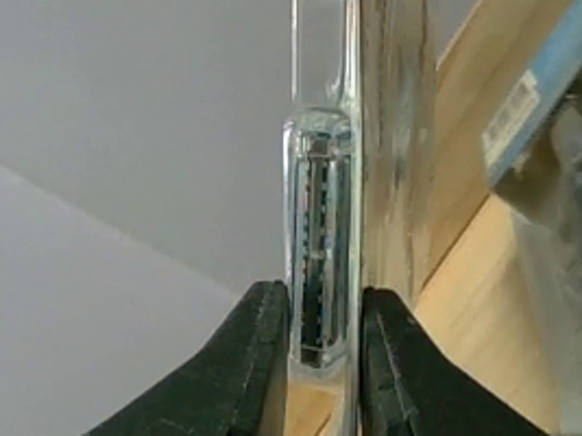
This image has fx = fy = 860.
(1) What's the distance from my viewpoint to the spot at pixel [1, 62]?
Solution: around 0.598m
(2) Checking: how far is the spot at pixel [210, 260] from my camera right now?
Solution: around 0.686m
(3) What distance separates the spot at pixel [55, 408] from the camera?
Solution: around 0.612m
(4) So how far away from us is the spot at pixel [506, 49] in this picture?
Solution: around 0.361m
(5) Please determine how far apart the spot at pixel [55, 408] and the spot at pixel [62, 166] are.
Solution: around 0.181m
